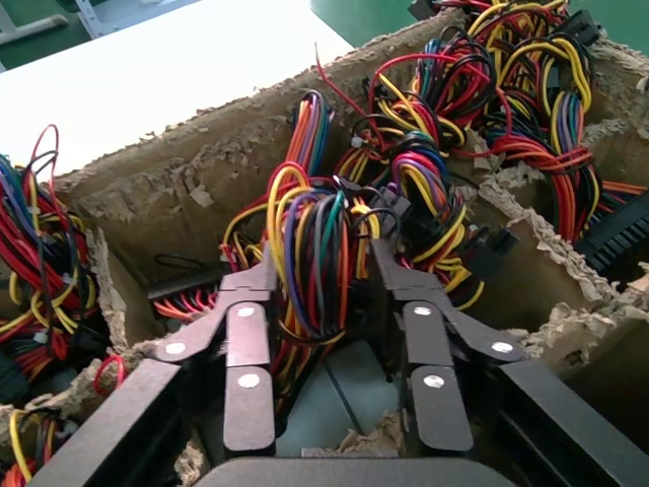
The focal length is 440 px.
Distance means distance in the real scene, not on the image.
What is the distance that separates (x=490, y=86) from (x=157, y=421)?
20.6 cm

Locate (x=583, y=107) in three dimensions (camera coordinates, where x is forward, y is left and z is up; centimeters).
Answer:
(23.0, -13.0, 6.9)

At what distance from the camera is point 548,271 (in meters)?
0.20

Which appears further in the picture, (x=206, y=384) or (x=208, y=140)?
(x=208, y=140)

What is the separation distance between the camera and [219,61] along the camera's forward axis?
70.9 centimetres

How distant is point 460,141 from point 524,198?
0.139 ft

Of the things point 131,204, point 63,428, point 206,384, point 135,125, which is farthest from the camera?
point 135,125

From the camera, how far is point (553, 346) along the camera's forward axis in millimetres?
174

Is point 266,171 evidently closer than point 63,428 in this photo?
No

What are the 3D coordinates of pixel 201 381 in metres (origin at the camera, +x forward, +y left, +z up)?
(0.096, 0.028, -0.031)

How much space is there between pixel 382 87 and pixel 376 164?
41 millimetres

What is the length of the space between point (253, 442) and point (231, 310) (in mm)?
40

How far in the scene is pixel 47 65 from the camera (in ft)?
2.45

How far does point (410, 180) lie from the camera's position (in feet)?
0.60

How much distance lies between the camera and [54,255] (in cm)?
18.7

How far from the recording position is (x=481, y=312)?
237mm

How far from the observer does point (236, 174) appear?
24.6cm

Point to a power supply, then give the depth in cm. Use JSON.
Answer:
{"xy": [336, 396], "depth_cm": 26.8}
